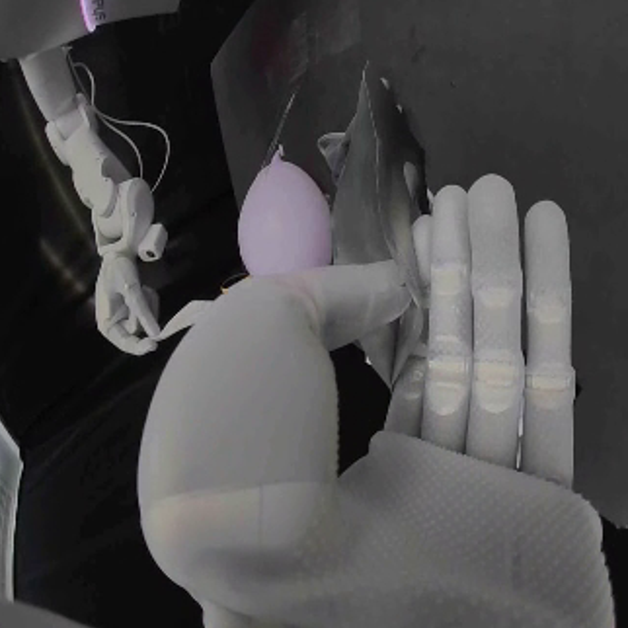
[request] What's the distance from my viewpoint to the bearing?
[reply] I'd need a view that shows the bearing, and this one doesn't.
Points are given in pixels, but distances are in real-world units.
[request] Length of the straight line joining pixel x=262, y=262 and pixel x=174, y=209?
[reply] ~103.7 centimetres
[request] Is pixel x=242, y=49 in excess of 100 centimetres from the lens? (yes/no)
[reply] no
